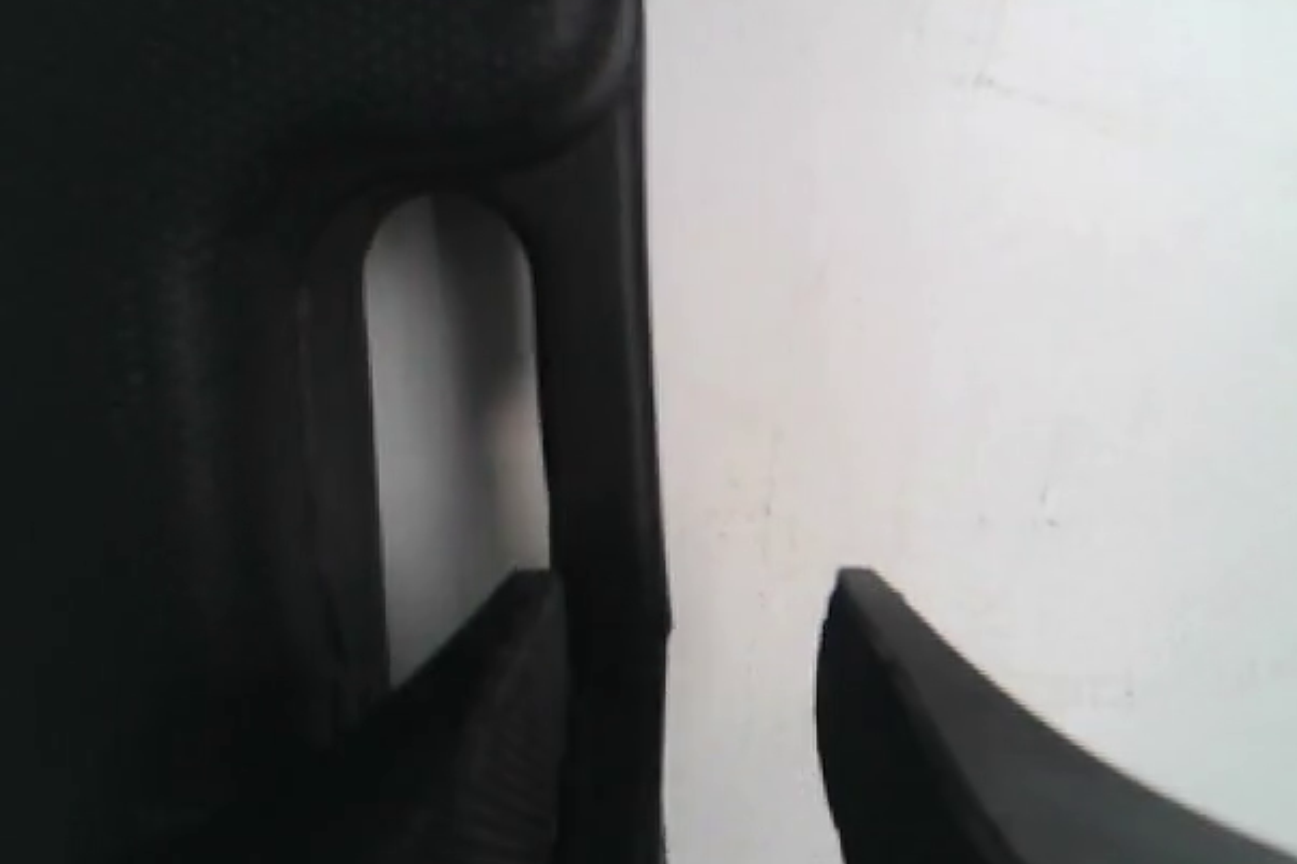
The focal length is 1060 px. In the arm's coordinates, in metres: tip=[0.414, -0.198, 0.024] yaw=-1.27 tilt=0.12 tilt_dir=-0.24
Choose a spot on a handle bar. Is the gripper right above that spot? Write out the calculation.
Handle bar: pixel (597, 414)
Where the gripper would land: (676, 530)
Gap right in the image ≈ -0.012 m
Gap up in the image ≈ 0.030 m
Image right, in the arm's axes = (cos(yaw), sin(yaw)) = (cos(-1.27), sin(-1.27)) = (0.296, -0.955)
Image up, in the arm's axes = (-sin(yaw), cos(yaw)) = (0.955, 0.296)
Move = gap right · image right + gap up · image up = -0.012 · (0.296, -0.955) + 0.030 · (0.955, 0.296) = (0.025, 0.020) m
Target = tip + move = (0.414, -0.198) + (0.025, 0.020) = (0.439, -0.178) m
Length of the move = √(0.025² + 0.020²) = 0.032 m
Lined up (within 0.02 m)? 0.032 ≥ 0.02, so no
